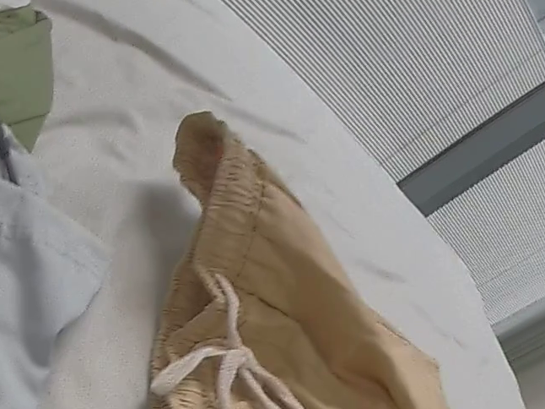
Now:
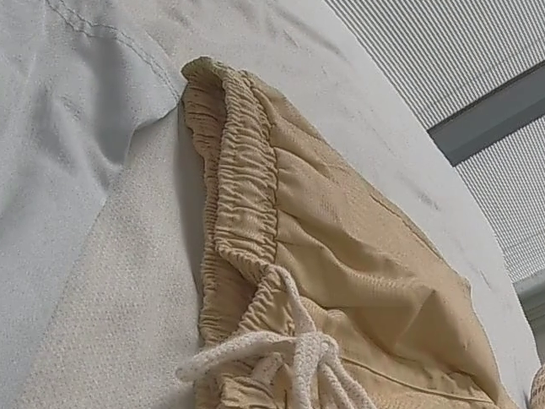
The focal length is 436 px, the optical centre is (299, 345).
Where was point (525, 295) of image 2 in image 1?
[505, 335]
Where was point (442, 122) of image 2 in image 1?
[420, 167]
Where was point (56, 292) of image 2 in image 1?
out of view
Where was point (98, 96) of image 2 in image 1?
[21, 302]
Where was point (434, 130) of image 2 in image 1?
[409, 177]
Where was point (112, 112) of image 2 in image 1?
[34, 320]
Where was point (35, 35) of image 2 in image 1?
out of view
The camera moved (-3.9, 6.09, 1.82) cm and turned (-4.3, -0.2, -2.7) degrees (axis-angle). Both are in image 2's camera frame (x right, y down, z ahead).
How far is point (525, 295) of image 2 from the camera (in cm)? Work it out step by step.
Match in image 1: (505, 335)
Lens distortion: too large to triangulate
Depth ≈ 180.3 cm
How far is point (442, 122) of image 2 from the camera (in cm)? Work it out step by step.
Match in image 1: (420, 167)
Lens distortion: too large to triangulate
Depth ≈ 136.9 cm
